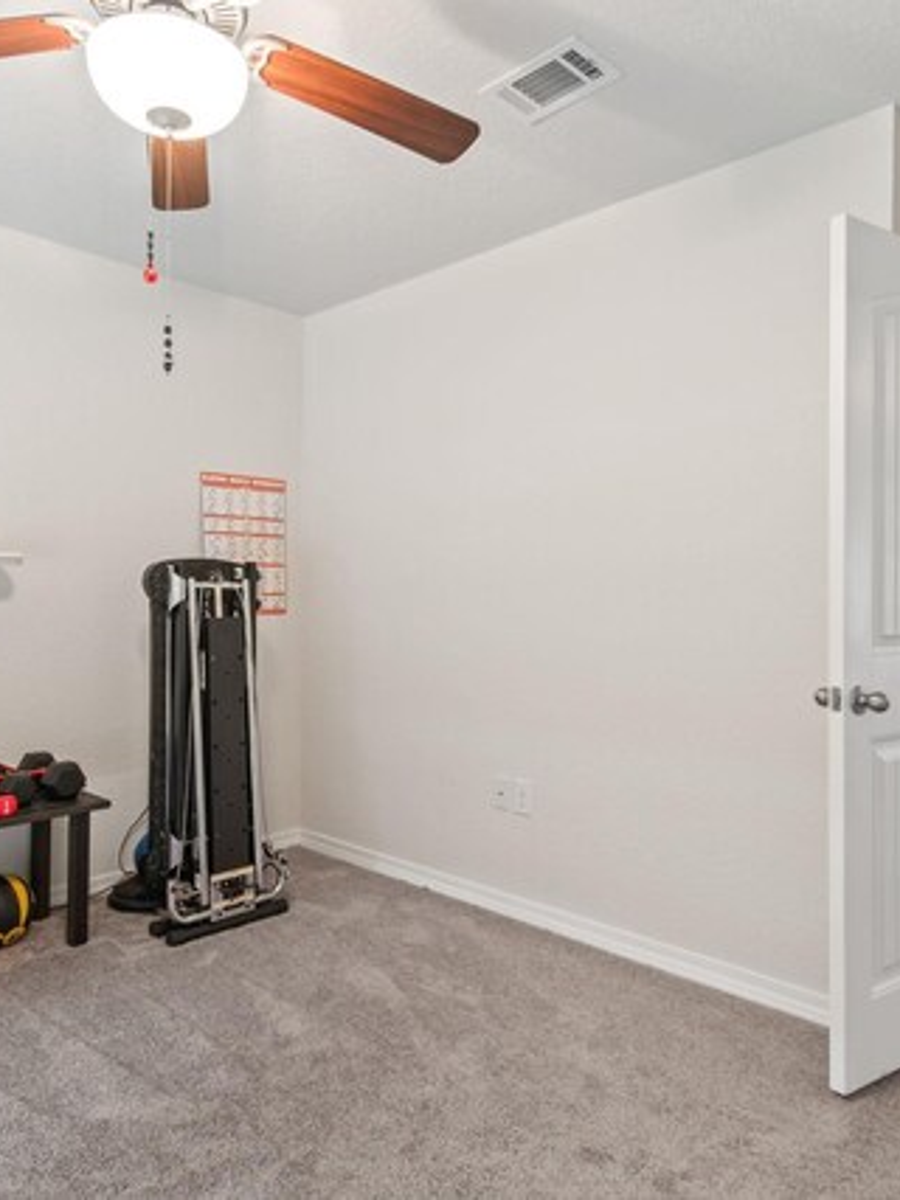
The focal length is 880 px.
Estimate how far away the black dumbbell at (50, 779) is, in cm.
294.9
